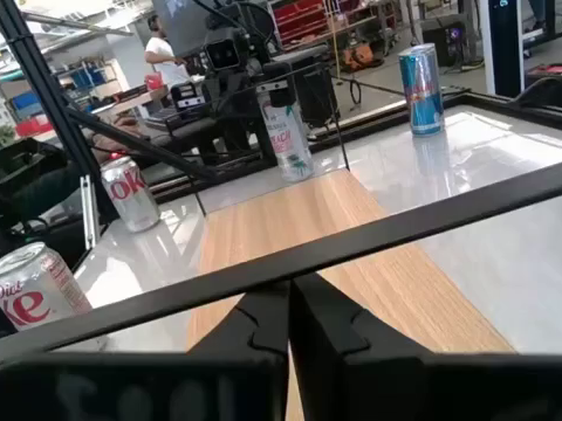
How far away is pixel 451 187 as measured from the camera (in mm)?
474

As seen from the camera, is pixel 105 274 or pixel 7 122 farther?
pixel 7 122

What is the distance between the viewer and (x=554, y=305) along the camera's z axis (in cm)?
27.7

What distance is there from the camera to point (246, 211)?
18.41 inches

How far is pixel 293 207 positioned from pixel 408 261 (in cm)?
17.4

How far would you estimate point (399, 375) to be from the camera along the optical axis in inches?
1.68

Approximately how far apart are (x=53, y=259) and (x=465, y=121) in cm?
66.2

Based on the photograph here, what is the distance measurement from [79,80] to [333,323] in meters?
3.655

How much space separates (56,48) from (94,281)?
324.9 cm

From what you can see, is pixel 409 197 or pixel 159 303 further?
pixel 409 197

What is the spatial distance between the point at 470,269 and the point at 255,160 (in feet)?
1.771

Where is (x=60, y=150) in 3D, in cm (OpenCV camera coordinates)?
(-47.6, -13.0, 77.9)

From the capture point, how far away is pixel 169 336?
0.367 metres

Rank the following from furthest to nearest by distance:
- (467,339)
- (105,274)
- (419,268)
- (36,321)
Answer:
(105,274)
(36,321)
(419,268)
(467,339)

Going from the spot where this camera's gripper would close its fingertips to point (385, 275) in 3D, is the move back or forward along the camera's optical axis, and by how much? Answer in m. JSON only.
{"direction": "forward", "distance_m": 0.173}

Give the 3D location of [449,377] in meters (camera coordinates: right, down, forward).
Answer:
(0.015, 0.015, 0.035)

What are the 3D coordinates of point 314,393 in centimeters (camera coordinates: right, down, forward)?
(0.7, 3.6, 7.5)

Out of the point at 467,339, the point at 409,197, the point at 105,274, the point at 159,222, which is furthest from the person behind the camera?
the point at 159,222

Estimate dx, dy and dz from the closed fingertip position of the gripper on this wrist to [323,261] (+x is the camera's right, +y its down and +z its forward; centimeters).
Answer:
(0.6, -0.8, -2.7)

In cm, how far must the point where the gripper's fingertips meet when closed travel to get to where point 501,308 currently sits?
24.4

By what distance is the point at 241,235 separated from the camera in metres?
0.411

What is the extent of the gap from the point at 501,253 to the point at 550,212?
7.9 centimetres

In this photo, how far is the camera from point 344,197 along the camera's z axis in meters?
0.424

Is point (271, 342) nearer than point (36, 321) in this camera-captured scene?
Yes

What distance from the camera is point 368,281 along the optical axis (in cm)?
28.3

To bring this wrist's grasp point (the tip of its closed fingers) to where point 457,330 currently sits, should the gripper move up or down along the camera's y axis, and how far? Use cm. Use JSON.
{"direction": "down", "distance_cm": 5.0}

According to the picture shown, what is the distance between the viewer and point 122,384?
3.2 cm
